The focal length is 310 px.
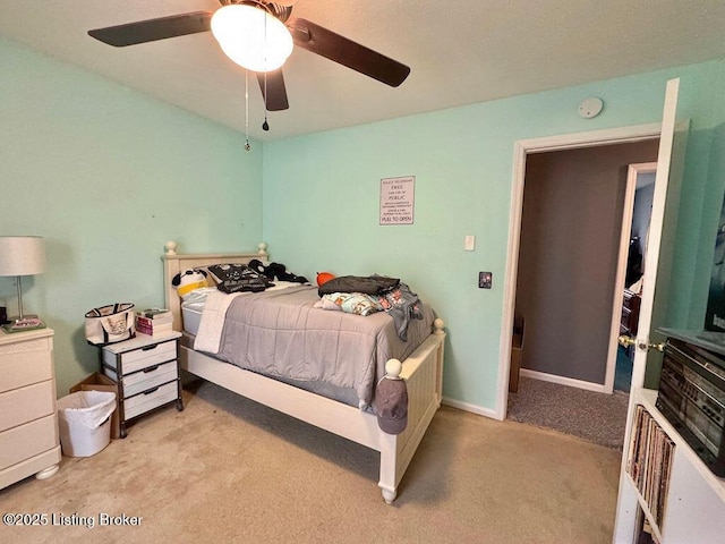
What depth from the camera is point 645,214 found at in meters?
3.86

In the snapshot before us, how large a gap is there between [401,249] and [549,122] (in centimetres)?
133

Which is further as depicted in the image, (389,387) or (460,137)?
(460,137)

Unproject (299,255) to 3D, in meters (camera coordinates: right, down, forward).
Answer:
(-0.64, -0.17, 3.14)

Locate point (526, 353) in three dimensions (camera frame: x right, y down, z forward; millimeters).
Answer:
(1672, 827, 3156)

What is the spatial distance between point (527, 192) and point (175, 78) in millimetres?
3055

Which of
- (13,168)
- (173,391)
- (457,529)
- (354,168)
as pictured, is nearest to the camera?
(457,529)

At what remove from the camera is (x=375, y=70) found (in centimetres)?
131

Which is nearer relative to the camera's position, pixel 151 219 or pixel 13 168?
pixel 13 168

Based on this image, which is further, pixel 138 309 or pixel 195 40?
pixel 138 309

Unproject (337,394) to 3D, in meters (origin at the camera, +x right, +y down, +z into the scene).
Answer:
(-0.14, 0.69, 1.72)

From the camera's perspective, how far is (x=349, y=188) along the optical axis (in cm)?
279

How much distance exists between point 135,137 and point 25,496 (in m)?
2.21

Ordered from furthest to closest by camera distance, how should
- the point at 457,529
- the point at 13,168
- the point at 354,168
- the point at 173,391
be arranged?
1. the point at 354,168
2. the point at 173,391
3. the point at 13,168
4. the point at 457,529

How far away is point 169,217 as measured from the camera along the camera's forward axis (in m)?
2.52

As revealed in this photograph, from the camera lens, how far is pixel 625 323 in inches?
148

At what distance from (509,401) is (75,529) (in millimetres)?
2776

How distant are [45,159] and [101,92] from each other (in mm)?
578

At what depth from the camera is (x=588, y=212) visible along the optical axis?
2.81m

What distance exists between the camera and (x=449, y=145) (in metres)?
2.34

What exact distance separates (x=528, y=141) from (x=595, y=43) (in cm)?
60

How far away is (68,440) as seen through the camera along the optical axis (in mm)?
1777

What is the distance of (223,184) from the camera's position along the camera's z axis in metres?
2.90
